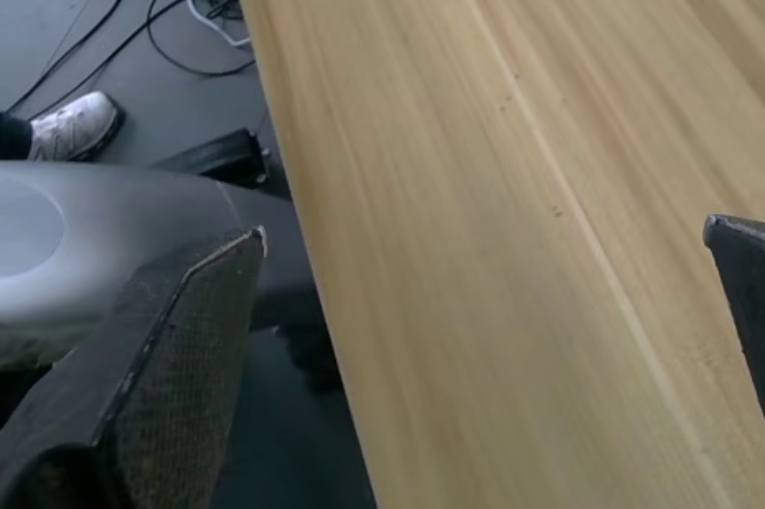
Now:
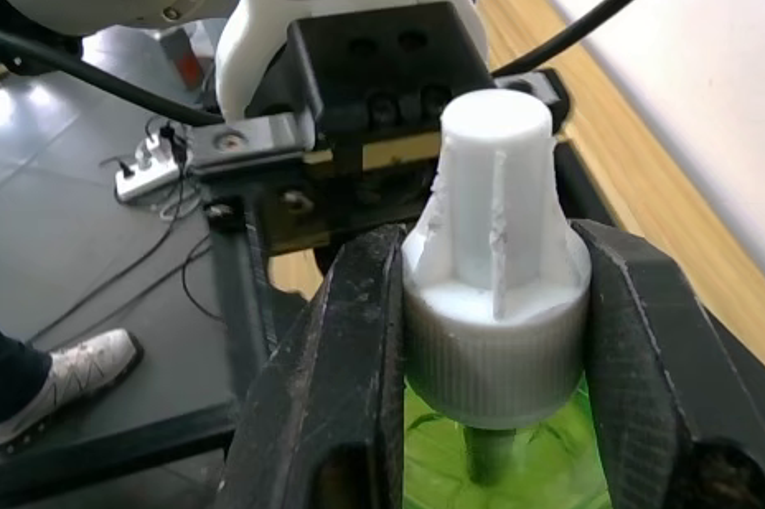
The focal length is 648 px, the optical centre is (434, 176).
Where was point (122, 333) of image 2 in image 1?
[99, 95]
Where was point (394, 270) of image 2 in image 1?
on the gripper
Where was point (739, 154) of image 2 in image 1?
out of view
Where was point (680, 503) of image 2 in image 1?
on the gripper
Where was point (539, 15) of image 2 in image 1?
out of view
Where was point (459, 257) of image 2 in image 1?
moved
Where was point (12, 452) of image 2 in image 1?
hidden
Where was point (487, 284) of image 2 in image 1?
out of view
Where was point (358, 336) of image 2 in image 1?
on the gripper
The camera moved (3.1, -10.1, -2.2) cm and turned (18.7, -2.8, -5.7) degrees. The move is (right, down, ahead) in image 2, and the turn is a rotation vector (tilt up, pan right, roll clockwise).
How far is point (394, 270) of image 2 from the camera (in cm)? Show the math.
Match in image 1: it moves with the camera, so can't triangulate
Depth by eye ≈ 8.2 cm
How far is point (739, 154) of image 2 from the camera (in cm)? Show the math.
Match in image 1: out of view, so can't triangulate
Depth by eye ≈ 34.9 cm
